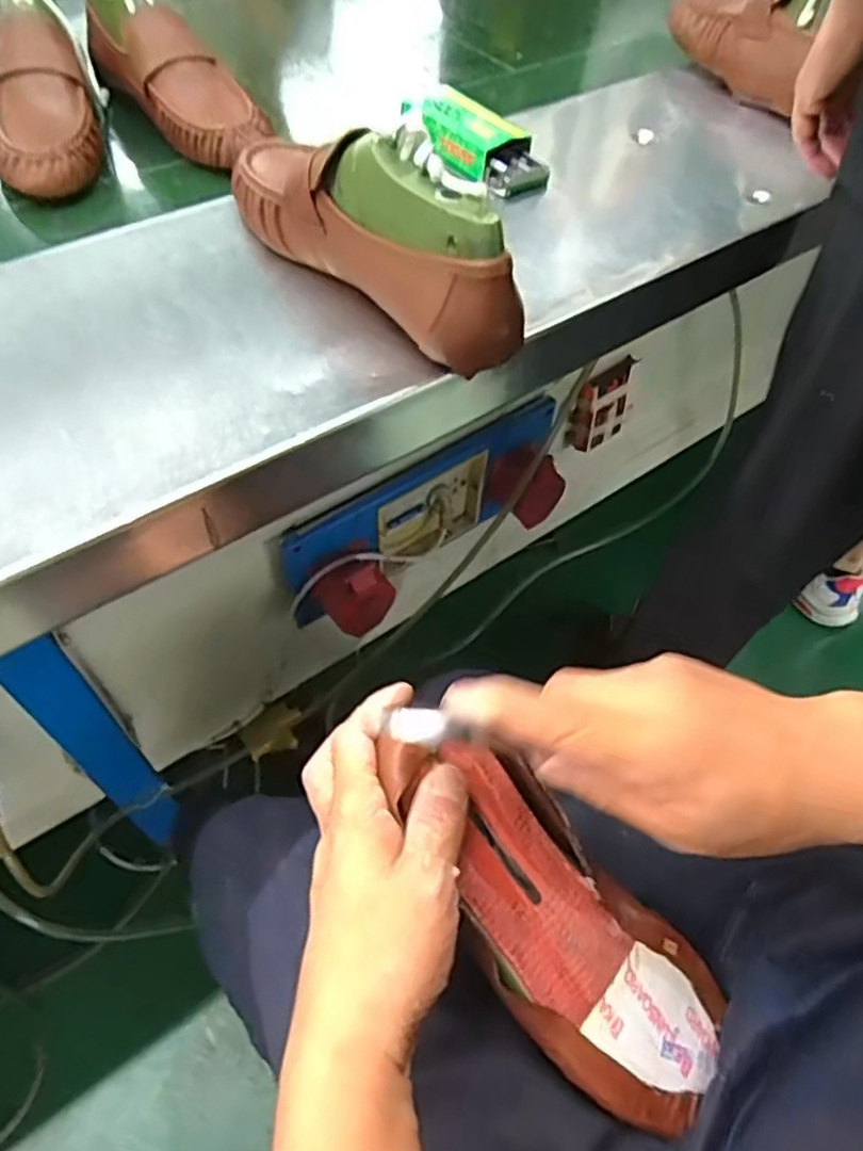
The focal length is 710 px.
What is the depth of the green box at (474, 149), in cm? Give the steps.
Opposite edges: (405, 99), (546, 187)
Physical size ≈ 13.4 cm
Apparent size = √((546 - 405)² + (187 - 99)²) = 166 px
Distance from the camera = focal length · physical size / apparent size = 710 · 13.4 / 166 = 57.3 cm
